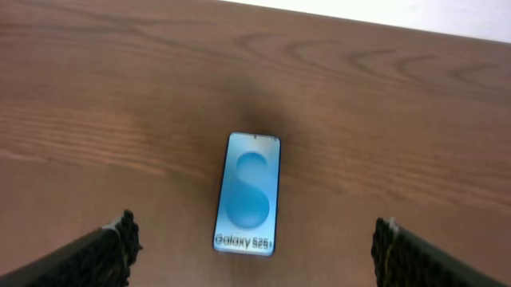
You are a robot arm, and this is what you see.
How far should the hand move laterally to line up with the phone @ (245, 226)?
The off-center distance of the phone @ (245, 226) from the gripper centerline is 1.4cm left.
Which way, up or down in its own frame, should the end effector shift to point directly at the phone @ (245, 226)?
In the gripper's own frame, pointing straight at the phone @ (245, 226) requires the gripper to move down.
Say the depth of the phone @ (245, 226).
The phone @ (245, 226) lies at roughly 31.5cm from the camera.
